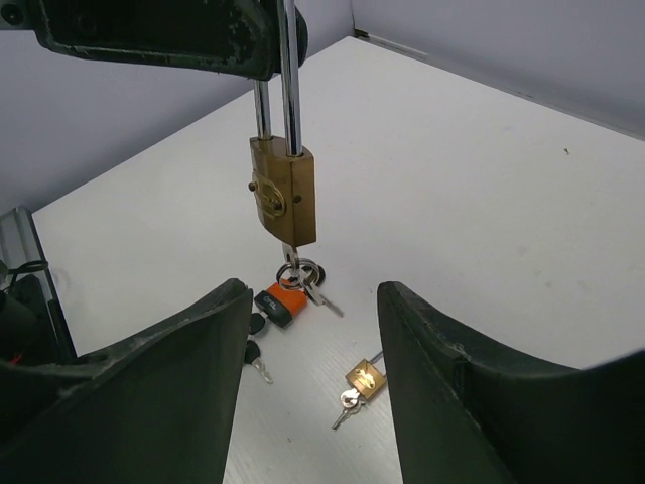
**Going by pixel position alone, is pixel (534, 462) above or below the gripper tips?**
below

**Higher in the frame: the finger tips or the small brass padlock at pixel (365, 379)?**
the finger tips

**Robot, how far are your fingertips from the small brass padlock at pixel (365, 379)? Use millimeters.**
242

